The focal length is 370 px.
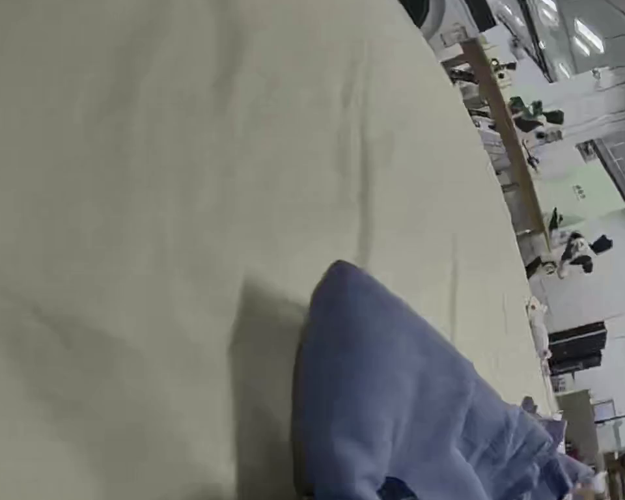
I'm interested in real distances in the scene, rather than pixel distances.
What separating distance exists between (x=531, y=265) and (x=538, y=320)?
3869 mm

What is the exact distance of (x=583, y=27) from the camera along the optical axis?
5.504m

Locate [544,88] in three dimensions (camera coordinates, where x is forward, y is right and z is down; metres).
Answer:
(5.769, 4.208, -3.284)

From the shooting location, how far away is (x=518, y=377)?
1.458 ft

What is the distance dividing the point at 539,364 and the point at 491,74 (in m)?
1.334

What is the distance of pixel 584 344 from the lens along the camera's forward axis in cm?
523.2

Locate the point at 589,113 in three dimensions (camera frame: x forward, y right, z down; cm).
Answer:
(535.3, 493.6, -279.7)

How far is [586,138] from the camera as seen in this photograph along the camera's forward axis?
5.704 meters

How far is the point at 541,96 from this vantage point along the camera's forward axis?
5726 mm

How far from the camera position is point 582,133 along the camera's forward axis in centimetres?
566.0

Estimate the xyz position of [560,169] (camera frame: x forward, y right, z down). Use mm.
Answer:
(4984, 3863, -1451)

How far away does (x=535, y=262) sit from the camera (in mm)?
3887

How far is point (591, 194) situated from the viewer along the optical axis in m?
4.352

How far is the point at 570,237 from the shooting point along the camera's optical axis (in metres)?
3.667
